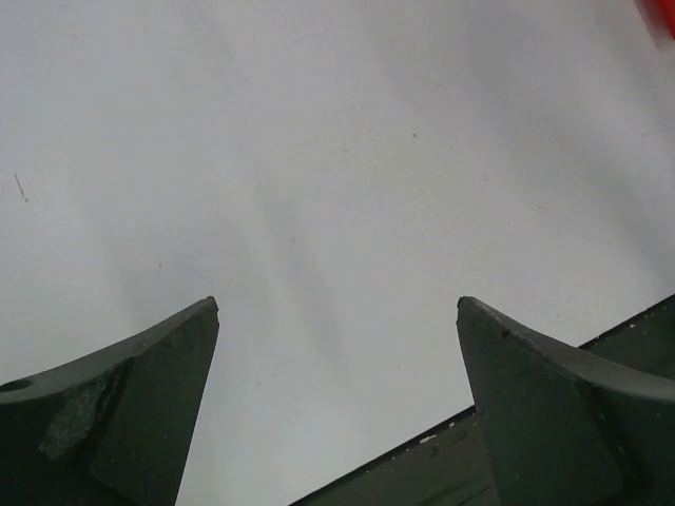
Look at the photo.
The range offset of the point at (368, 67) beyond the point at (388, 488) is 0.063 metres.
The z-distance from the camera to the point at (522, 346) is 0.097 metres.
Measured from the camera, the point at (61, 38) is 0.351 metres away.
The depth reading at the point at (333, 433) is 0.339 metres.
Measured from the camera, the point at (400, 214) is 0.381 metres away.
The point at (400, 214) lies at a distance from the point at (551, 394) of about 0.305 metres.
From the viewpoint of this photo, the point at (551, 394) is 0.083 metres away.
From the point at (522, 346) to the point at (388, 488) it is 0.295 metres.
